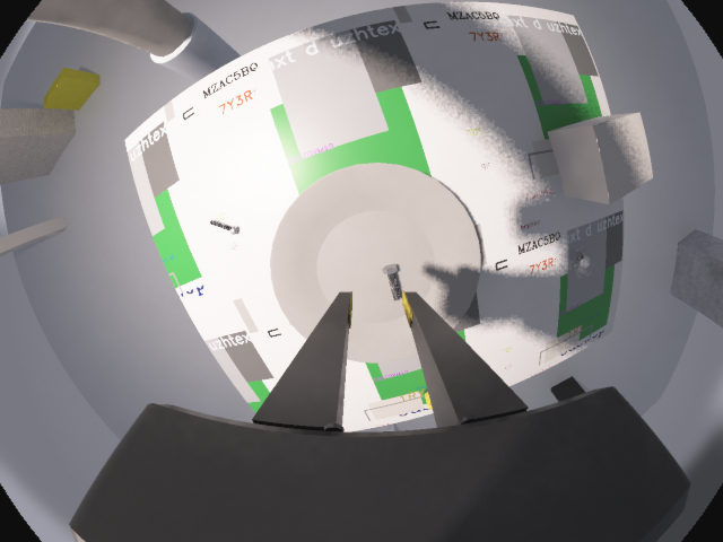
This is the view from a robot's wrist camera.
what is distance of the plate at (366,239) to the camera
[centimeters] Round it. That's 31 cm.
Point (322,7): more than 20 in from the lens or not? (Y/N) Y
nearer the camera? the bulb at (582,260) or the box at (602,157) Going with the box.
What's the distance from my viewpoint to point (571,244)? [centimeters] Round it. About 32 cm.
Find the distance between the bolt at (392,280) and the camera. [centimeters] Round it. It's about 32 cm away.
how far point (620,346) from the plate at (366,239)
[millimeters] 2710 mm
